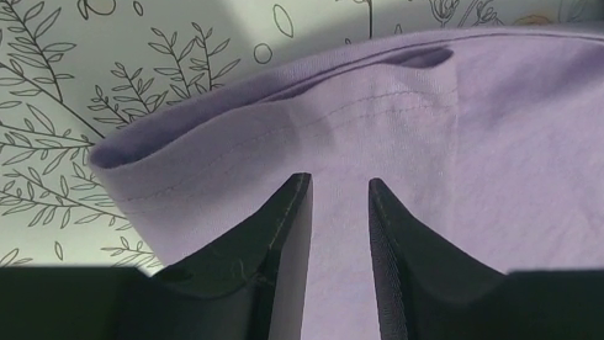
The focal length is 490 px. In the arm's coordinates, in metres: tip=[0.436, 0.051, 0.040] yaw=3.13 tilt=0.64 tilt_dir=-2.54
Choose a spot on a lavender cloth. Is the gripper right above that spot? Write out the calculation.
Lavender cloth: pixel (562, 145)
Where the gripper would land: (304, 155)
Error right in the picture ≈ 0.151 m
Error up in the picture ≈ -0.043 m (as if seen from straight overhead; perspective puts the point's pixel above the landing spot)
Picture right, in the arm's axes = (cos(yaw), sin(yaw)) = (cos(3.13), sin(3.13)) = (-1.000, 0.012)
Picture up, in the arm's axes = (-sin(yaw), cos(yaw)) = (-0.012, -1.000)
Move = error right · picture right + error up · picture up = 0.151 · (-1.000, 0.012) + (-0.043) · (-0.012, -1.000) = (-0.150, 0.045) m
Goal = tip + move = (0.436, 0.051) + (-0.150, 0.045) = (0.286, 0.096) m
Distance to move = √((-0.150)² + 0.045²) = 0.157 m
Lined up (within 0.02 m)? 0.157 ≥ 0.02, so no
